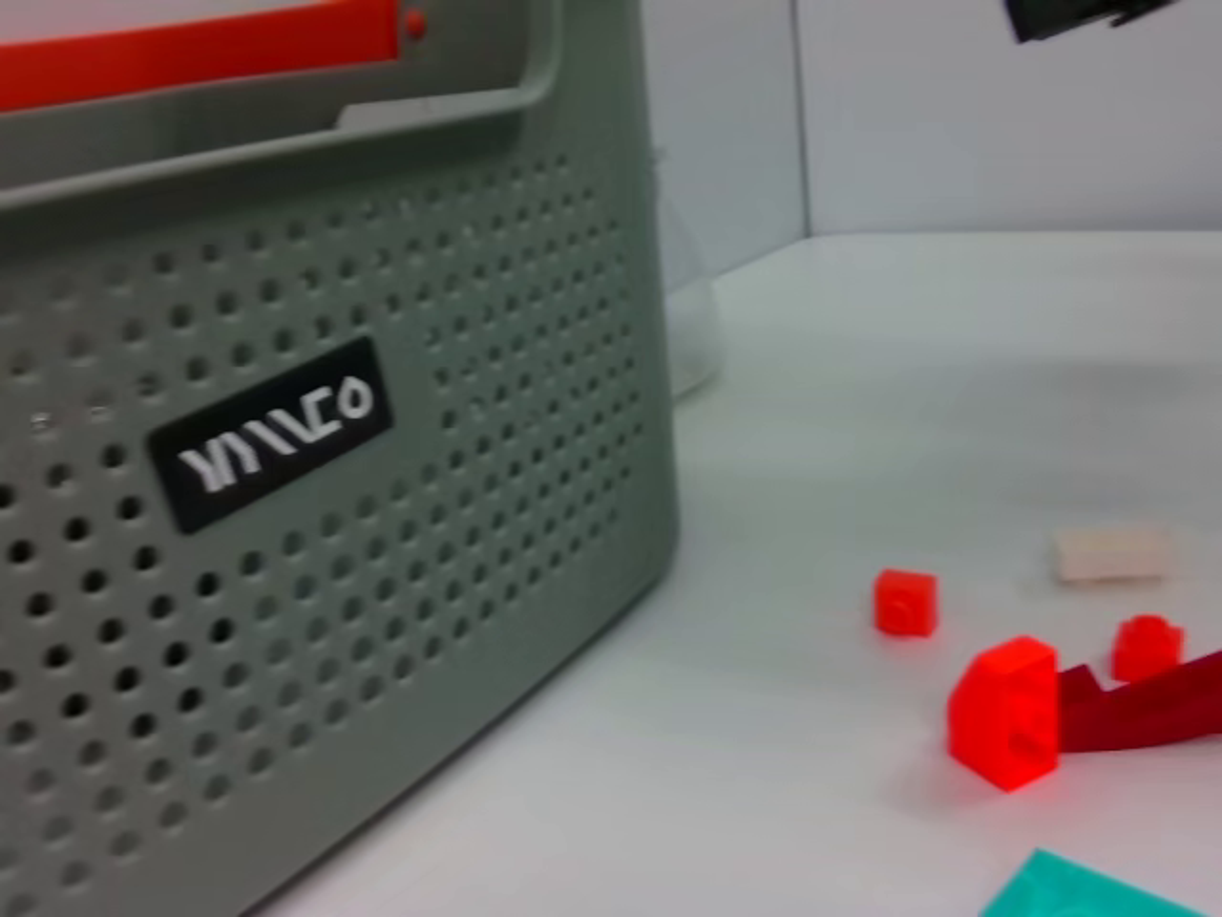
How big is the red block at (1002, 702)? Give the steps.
Actual size ≈ 3.3 cm
Edges: (1002, 646), (1002, 788)
Apparent size = 788 − 646 = 142 px
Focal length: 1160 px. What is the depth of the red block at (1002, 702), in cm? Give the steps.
Depth = focal length × actual size ÷ apparent size = 1160 × 3.3 ÷ 142 = 27.0 cm
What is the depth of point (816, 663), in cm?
32.8
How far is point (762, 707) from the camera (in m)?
0.311
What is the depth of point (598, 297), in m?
0.326
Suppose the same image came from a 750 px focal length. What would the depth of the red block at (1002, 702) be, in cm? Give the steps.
Depth = focal length × actual size ÷ apparent size = 750 × 3.3 ÷ 142 = 17.4 cm
